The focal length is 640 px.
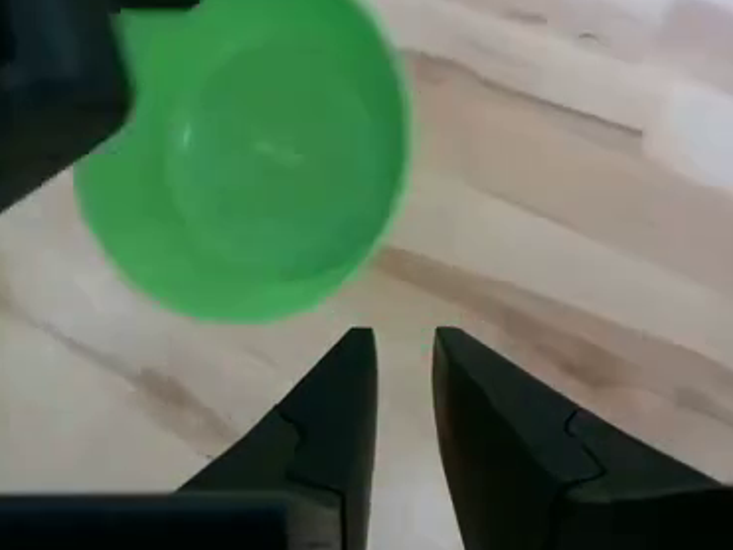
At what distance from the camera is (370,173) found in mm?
235

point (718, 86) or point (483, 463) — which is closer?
point (483, 463)

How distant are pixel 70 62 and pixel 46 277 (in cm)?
28.4

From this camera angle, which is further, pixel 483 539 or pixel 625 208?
pixel 625 208

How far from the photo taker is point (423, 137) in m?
0.326

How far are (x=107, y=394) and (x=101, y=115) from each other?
0.256m

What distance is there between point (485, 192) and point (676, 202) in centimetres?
8.7

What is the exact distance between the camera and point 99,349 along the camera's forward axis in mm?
340

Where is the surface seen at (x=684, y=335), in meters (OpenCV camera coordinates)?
(0.139, 0.026, 0.285)

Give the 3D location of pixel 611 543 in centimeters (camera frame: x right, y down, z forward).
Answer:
(2.0, 2.2, 5.3)

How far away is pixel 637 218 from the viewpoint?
0.298m

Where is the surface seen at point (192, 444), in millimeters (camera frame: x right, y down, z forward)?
(-86, 83, 320)

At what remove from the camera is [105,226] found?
8.71 inches

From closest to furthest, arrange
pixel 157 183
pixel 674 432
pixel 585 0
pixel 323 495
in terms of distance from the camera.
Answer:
1. pixel 323 495
2. pixel 157 183
3. pixel 674 432
4. pixel 585 0

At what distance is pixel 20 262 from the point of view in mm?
360

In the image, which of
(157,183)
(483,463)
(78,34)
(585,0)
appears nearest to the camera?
(483,463)

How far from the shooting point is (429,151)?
32.4 centimetres

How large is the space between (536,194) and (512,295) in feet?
0.164

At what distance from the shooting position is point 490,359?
0.306 ft

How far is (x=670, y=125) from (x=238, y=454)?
11.69 inches

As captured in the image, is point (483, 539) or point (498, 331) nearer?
point (483, 539)

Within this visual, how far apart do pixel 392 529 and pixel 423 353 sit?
0.080 metres

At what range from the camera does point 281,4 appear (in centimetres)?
21.5
